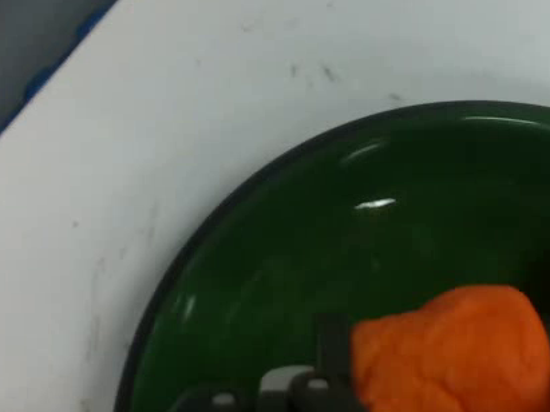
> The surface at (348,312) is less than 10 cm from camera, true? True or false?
False.
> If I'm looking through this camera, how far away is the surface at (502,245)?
27.4 cm.
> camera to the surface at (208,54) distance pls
30.4 cm.
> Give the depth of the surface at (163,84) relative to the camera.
30.2 cm.
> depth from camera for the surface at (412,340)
16.0 cm.
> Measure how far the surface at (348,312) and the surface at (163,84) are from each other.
10.8 cm.
